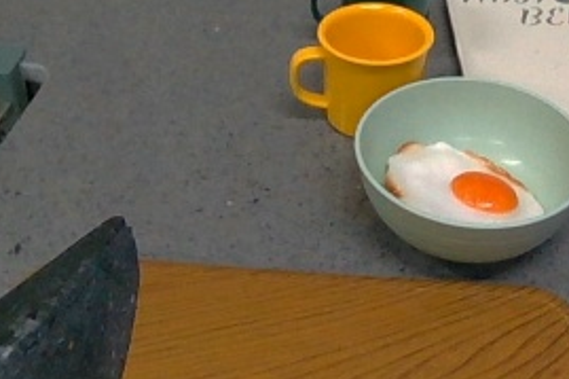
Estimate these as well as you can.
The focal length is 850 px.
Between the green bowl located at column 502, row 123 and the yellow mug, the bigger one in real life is the green bowl.
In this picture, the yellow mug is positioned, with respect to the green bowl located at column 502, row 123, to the left.
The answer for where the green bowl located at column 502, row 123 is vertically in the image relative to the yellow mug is down.
